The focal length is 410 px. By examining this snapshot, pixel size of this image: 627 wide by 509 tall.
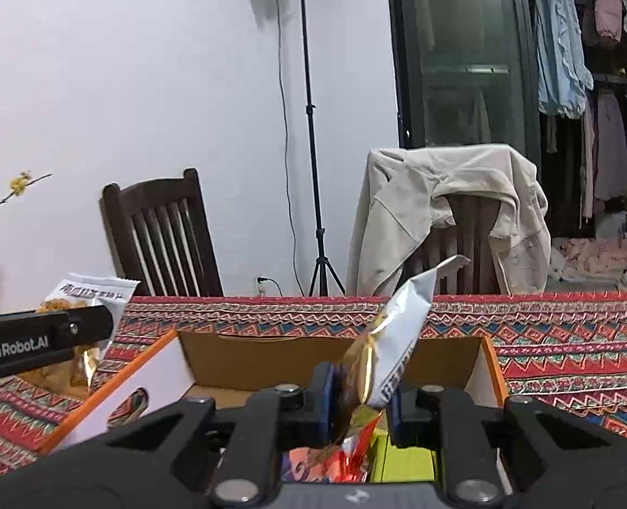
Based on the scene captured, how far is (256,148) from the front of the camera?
1.640 meters

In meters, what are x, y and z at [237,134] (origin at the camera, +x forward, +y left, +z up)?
(1.490, 0.295, 0.455)

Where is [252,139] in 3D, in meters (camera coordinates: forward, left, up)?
(1.609, 0.253, 0.468)

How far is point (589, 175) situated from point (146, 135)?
115.75 inches

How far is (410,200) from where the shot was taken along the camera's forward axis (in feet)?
3.693

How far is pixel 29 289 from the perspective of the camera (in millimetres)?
664

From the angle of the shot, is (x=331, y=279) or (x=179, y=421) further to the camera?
(x=331, y=279)

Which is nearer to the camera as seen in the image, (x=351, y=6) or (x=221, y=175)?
(x=221, y=175)

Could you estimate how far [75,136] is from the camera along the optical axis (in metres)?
0.780

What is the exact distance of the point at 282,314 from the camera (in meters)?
0.630

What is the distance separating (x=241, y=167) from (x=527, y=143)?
1.330 meters

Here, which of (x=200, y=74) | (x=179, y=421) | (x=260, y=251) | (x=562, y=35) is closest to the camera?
(x=179, y=421)

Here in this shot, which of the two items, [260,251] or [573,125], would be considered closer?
[260,251]

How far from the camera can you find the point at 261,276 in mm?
1673

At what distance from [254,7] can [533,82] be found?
136.8 cm

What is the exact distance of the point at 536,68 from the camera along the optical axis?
64.58 inches

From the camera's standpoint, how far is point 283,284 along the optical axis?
6.033 feet

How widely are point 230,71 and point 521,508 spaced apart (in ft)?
5.332

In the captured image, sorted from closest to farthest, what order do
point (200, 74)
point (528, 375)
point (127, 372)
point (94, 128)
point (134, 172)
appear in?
point (127, 372), point (528, 375), point (94, 128), point (134, 172), point (200, 74)

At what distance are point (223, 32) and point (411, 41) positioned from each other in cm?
91.7

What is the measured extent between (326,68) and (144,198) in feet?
3.743

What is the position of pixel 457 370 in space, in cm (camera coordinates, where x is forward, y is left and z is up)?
(36.1, -13.6, -11.0)

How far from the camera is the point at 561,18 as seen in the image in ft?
6.097
